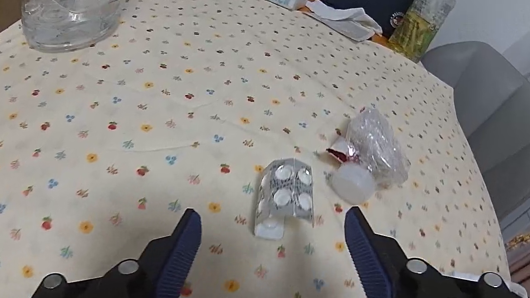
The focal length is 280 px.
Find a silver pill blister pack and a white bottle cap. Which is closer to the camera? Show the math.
Silver pill blister pack: pixel (285, 196), depth: about 15.6 cm
White bottle cap: pixel (353, 186), depth: about 19.3 cm
Comparison: 15.6 < 19.3
Answer: silver pill blister pack
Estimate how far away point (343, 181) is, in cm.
19.6
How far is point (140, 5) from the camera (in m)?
0.32
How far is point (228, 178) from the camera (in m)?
0.19
